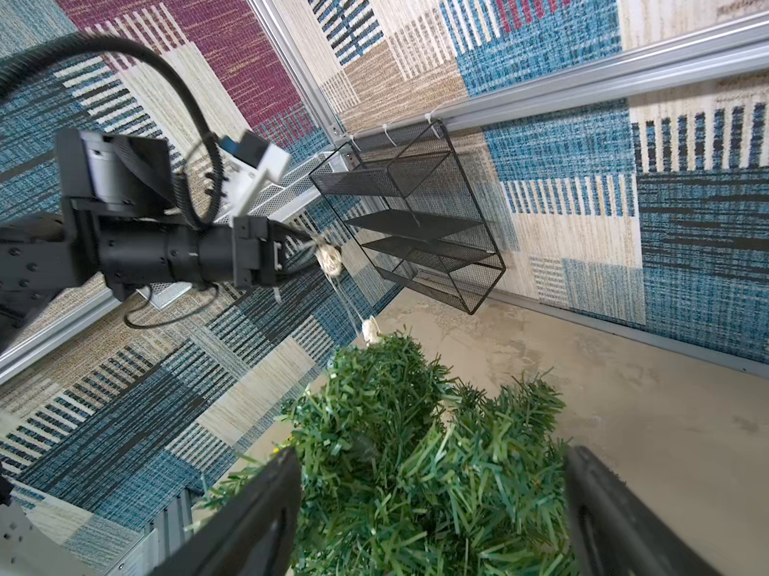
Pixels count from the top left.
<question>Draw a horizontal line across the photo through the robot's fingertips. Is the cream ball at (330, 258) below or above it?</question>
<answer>above</answer>
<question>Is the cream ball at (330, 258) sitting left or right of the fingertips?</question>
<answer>left</answer>
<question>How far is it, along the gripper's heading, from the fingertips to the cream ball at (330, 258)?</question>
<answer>10.7 inches</answer>
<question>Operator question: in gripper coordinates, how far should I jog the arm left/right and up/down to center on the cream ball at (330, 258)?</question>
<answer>4.6 inches to the left and 1.9 inches down</answer>
